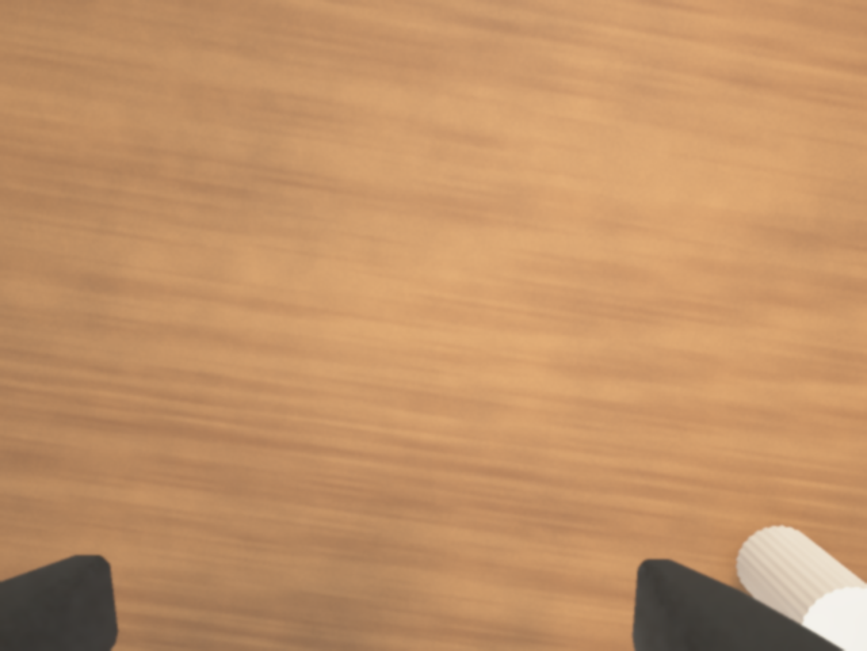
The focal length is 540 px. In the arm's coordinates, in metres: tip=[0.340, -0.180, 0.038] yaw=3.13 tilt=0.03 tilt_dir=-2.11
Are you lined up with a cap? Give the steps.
Cap: at (805, 585)
Where the gripper would land: (402, 418)
Offset right in the picture ≈ 0.112 m
Offset up in the picture ≈ -0.040 m
Picture right, in the arm's axes = (cos(yaw), sin(yaw)) = (cos(3.13), sin(3.13)) = (-1.000, 0.012)
Picture up, in the arm's axes = (-sin(yaw), cos(yaw)) = (-0.012, -1.000)
Move = offset right × picture right + offset up × picture up = 0.112 × (-1.000, 0.012) + (-0.040) × (-0.012, -1.000) = (-0.112, 0.041) m
New position = tip + move = (0.340, -0.180) + (-0.112, 0.041) = (0.228, -0.139) m
Distance to move = √((-0.112)² + 0.041²) = 0.119 m
Lined up (within 0.02 m)? 0.119 ≥ 0.02, so no
